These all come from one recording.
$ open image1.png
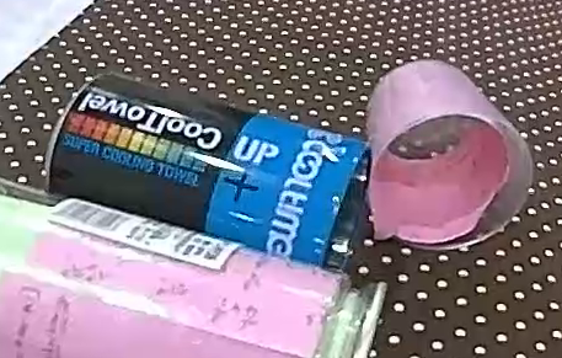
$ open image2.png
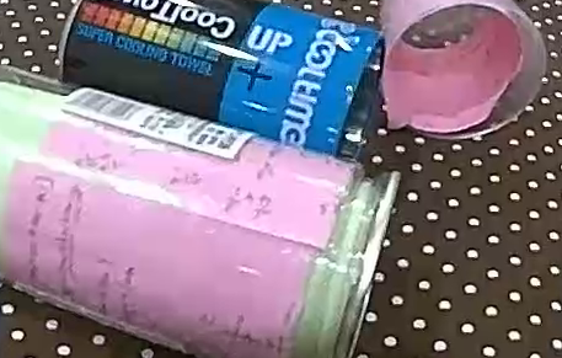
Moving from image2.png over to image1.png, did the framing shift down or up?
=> up
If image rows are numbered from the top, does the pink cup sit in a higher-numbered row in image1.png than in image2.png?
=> yes
